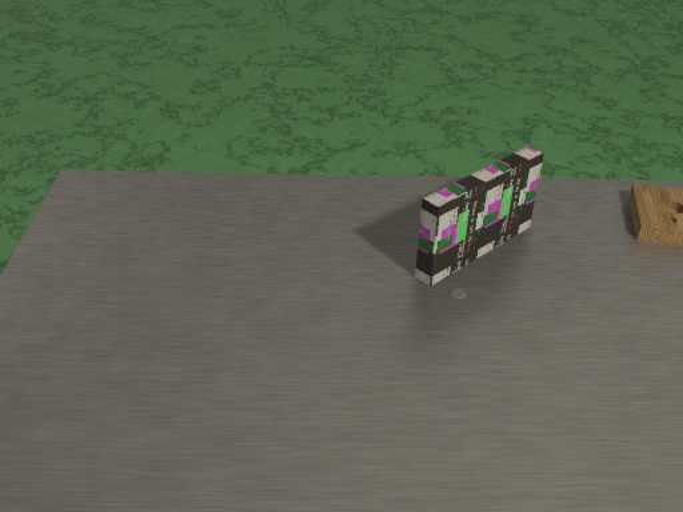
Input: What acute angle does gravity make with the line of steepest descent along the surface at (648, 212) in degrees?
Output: 90
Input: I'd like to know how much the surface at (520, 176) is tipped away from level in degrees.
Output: 90
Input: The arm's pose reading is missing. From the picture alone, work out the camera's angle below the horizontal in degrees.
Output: 35
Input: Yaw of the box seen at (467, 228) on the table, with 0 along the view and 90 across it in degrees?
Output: 46
